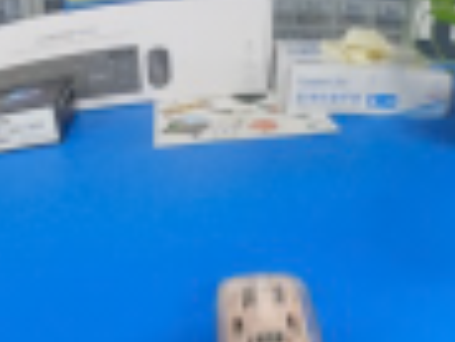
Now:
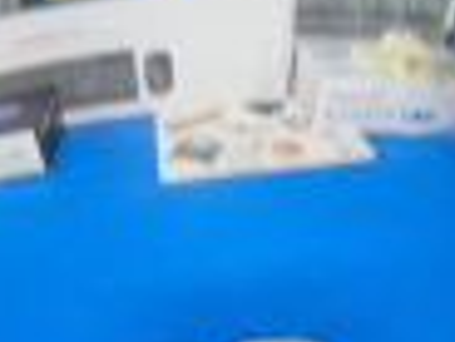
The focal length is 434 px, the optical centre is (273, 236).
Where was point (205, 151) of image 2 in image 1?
[194, 126]
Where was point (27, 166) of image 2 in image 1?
[45, 134]
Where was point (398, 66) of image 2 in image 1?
[361, 57]
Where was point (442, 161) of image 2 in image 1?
[402, 136]
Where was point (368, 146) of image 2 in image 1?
[335, 124]
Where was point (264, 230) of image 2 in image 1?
[237, 179]
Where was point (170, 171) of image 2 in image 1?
[163, 142]
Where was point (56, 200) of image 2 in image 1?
[67, 162]
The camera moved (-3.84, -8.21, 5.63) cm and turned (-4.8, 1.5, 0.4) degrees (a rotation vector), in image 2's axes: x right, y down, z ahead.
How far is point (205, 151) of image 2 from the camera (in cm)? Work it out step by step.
In image 1: (194, 126)
Lens distortion: small
Without the rotation = (194, 126) rotated by (4.8, -1.5, -0.4) degrees = (179, 86)
Shift in y = 86 - 151 = -65 px
Pixels from centre = 86 - 236 = -150 px
Depth = (focal length × move down - pixels from centre × move ahead) / shift = (434 × (-8.21) - (-150) × 5.63) / (-65) = (-3563.14 - (-844.5)) / (-65) = -2718.64 / (-65) = 41.8 cm
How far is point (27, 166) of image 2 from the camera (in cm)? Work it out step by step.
In image 1: (45, 134)
Lens distortion: too large to triangulate
Estimated depth ≈ 37.7 cm
